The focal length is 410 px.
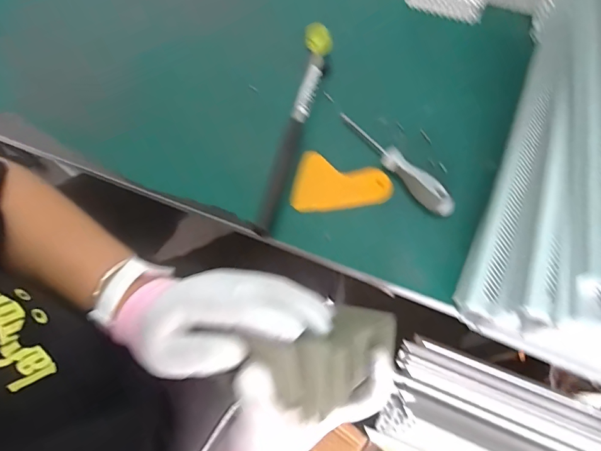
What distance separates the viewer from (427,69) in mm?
717

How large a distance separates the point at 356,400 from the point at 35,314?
23.0cm

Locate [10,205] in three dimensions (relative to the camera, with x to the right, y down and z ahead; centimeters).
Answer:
(-23.6, -1.7, 33.5)

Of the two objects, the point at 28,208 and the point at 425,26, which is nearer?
the point at 28,208

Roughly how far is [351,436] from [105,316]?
0.521 meters

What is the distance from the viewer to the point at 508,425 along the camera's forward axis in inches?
19.39

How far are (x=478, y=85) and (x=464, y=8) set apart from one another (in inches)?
8.12

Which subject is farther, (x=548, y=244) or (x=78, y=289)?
(x=78, y=289)

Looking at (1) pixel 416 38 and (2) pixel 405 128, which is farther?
(2) pixel 405 128

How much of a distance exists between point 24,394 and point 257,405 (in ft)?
0.446

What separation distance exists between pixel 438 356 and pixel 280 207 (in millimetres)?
280

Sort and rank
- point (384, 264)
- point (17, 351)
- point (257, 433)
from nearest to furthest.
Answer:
point (17, 351) → point (257, 433) → point (384, 264)

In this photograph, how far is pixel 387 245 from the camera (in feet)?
1.526

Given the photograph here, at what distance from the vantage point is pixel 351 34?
691 mm

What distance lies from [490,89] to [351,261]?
44.3 centimetres

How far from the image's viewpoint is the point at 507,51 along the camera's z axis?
660 mm

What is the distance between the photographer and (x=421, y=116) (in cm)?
75.7

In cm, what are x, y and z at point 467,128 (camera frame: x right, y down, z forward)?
(29.8, -17.2, 73.3)

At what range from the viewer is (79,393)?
0.870 ft

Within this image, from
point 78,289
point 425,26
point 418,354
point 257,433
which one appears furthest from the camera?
point 425,26

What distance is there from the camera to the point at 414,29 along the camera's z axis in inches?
26.76

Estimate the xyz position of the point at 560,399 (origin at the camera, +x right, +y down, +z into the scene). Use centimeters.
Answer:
(31.3, 20.9, 49.5)

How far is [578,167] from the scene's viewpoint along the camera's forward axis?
276mm
